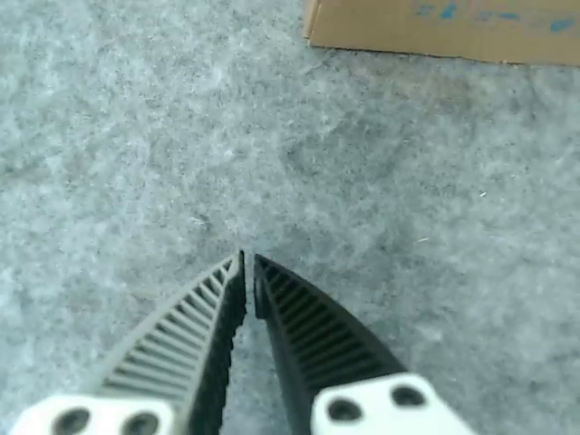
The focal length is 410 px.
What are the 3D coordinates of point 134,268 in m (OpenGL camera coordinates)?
(-0.064, -0.020, -0.171)

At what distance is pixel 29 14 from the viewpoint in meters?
0.19

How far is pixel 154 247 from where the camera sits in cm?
17.3

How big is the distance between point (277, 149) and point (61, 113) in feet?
0.32

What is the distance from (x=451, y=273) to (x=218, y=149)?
0.386ft

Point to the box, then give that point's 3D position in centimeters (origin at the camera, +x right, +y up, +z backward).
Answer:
[426, 27], at (6.1, 8.5, -18.1)

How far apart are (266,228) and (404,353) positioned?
0.260 feet

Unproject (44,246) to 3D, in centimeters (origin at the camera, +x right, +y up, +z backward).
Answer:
(-10.0, -1.1, -16.8)

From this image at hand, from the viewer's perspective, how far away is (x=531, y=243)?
18.8 centimetres

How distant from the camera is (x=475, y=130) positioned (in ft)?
0.64

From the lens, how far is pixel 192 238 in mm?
175

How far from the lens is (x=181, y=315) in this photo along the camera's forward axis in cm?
10.5

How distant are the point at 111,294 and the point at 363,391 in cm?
12.6

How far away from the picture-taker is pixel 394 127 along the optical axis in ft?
0.63

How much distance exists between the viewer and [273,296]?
11.7 centimetres
